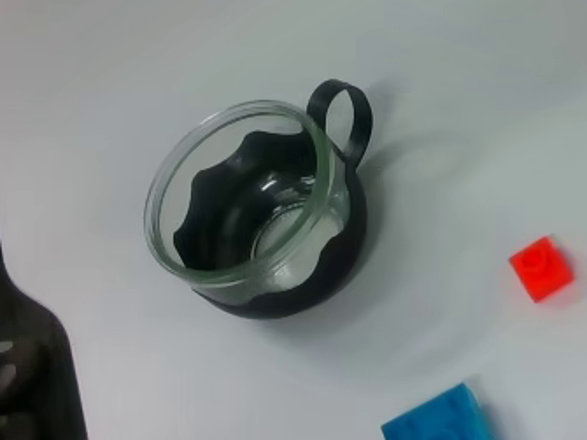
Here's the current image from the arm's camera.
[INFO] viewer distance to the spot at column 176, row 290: 43.9 centimetres
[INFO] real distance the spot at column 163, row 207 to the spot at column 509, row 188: 12.6 centimetres
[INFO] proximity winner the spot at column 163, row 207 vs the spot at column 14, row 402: the spot at column 163, row 207
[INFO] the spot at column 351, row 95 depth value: 40.8 centimetres
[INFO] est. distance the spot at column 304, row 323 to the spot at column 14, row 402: 115.9 centimetres
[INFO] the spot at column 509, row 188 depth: 38.2 centimetres
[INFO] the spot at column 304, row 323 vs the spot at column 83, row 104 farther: the spot at column 83, row 104
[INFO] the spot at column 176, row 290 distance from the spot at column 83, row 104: 13.4 centimetres
